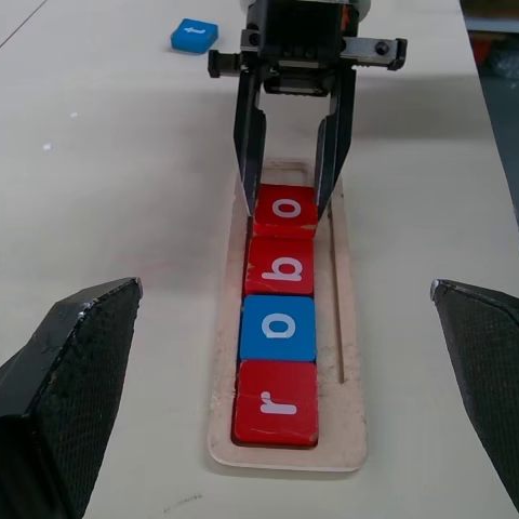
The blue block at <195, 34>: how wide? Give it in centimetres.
3.3
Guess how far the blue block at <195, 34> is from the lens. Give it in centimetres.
33.4
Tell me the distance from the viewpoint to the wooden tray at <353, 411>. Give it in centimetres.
16.2
